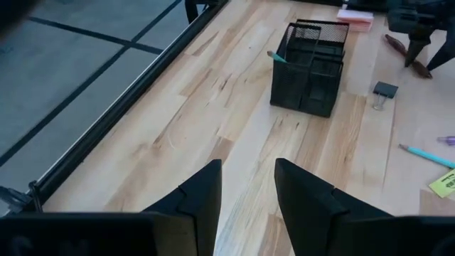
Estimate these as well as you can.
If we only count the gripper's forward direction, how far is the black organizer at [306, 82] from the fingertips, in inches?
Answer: 10.4 in
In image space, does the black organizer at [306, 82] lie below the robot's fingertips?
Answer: no
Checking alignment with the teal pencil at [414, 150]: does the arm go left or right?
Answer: right
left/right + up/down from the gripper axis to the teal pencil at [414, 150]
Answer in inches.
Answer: right by 10.4 in, down by 3.5 in
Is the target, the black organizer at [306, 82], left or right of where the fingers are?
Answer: right
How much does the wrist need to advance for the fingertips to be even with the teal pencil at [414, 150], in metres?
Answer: 0.212 m
